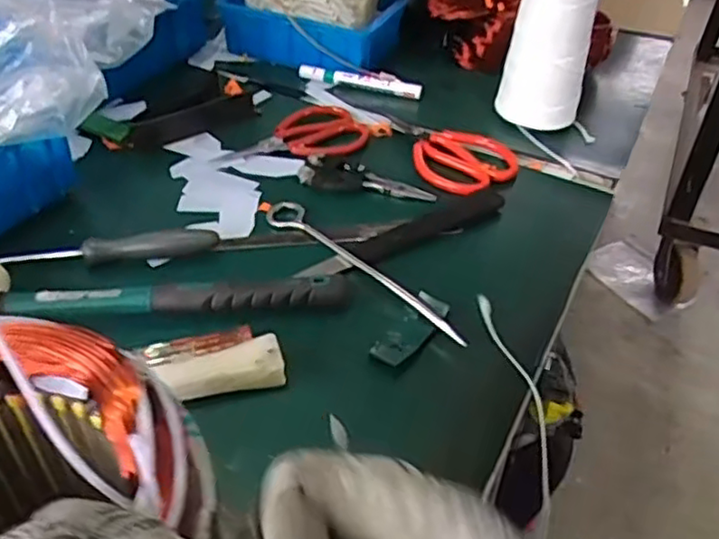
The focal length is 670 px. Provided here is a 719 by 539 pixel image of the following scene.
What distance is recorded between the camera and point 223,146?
2.229 feet

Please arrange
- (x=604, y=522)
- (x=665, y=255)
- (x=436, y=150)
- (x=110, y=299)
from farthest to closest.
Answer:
(x=665, y=255)
(x=604, y=522)
(x=436, y=150)
(x=110, y=299)

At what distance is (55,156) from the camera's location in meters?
0.57

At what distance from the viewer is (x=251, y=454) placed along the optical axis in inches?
16.73

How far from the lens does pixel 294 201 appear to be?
0.60 metres

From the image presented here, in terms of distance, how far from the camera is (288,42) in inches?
29.97

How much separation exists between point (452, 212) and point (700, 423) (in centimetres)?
93.8

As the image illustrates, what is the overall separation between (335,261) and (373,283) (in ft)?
0.14

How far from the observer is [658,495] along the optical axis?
3.937ft

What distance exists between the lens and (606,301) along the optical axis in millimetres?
1520

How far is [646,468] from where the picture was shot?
1.22 metres

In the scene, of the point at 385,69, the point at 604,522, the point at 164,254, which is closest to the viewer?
the point at 164,254

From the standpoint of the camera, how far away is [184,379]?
16.86 inches

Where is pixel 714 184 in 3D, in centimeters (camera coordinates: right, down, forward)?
(101.8, -24.6, 193.0)

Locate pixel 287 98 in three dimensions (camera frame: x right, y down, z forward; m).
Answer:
(-0.079, -0.186, 0.734)

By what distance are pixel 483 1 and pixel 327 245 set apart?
1.389 ft

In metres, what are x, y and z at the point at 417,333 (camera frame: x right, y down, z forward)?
(0.042, 0.046, 0.488)

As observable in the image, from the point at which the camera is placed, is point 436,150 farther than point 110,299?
Yes

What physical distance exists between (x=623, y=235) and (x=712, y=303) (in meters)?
0.28

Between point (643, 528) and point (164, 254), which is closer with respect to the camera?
point (164, 254)

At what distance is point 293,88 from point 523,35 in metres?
0.26

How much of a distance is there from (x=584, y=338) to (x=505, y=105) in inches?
32.63

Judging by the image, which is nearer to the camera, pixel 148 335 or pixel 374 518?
pixel 374 518
